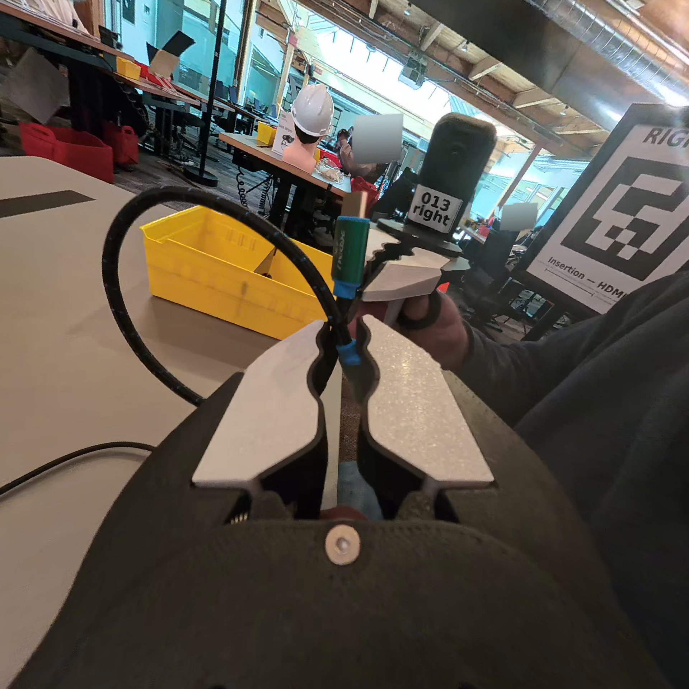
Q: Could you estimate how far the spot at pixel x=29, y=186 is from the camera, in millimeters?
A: 544 millimeters.
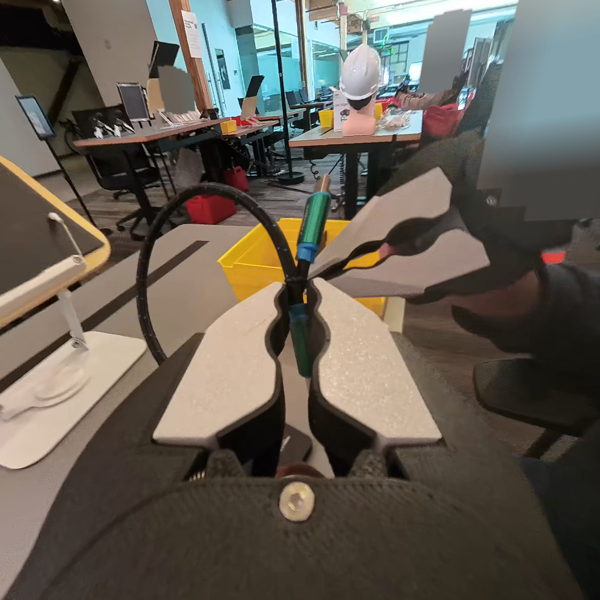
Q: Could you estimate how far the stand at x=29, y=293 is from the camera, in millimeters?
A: 342 millimeters.
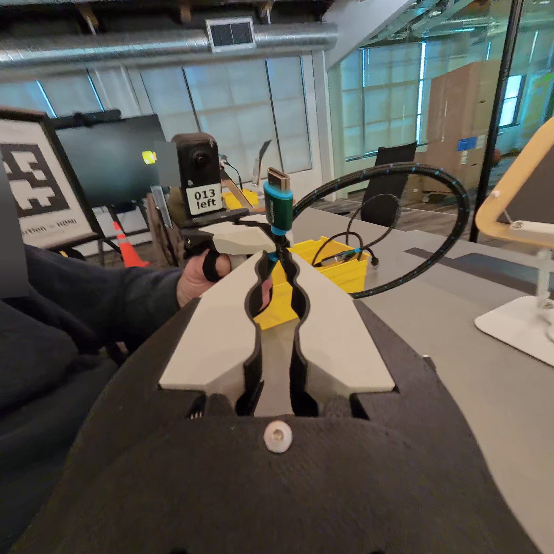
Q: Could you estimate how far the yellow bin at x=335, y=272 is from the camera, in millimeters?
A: 504 millimeters.
